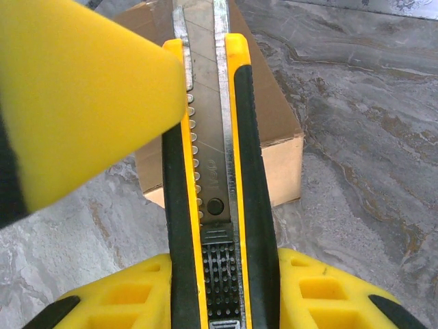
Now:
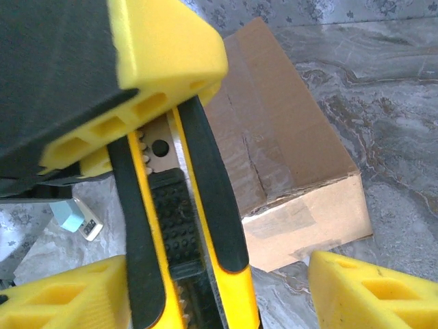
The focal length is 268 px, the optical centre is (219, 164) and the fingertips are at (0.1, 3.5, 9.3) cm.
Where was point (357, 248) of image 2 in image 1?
[286, 210]
